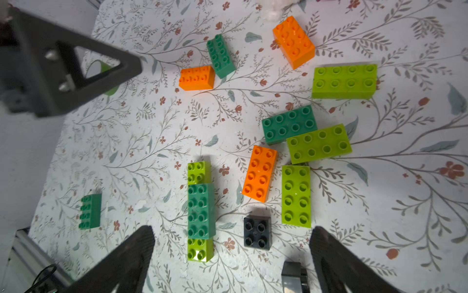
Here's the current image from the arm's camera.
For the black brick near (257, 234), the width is 3.3 centimetres.
